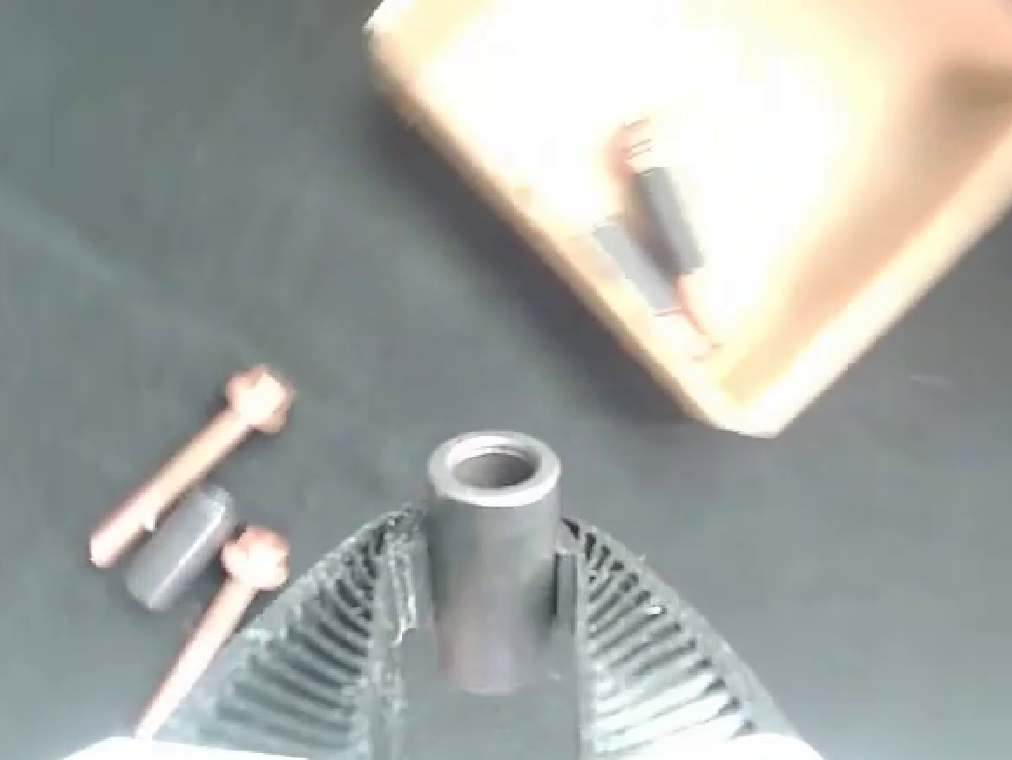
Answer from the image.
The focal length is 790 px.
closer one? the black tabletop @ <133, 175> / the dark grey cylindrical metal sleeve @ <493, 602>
Comparing the black tabletop @ <133, 175> and the dark grey cylindrical metal sleeve @ <493, 602>, the smaller distance from the camera belongs to the dark grey cylindrical metal sleeve.
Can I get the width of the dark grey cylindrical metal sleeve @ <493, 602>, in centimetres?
The real-world width of the dark grey cylindrical metal sleeve @ <493, 602> is close to 1.9 centimetres.
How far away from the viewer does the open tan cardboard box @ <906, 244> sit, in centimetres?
Seen from the camera, the open tan cardboard box @ <906, 244> lies at a depth of 24.0 centimetres.
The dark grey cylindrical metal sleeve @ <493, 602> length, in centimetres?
The overall length of the dark grey cylindrical metal sleeve @ <493, 602> works out to 4.2 centimetres.
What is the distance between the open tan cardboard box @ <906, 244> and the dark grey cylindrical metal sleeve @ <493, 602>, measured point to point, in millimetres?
Going straight from the open tan cardboard box @ <906, 244> to the dark grey cylindrical metal sleeve @ <493, 602> covers 189 millimetres.
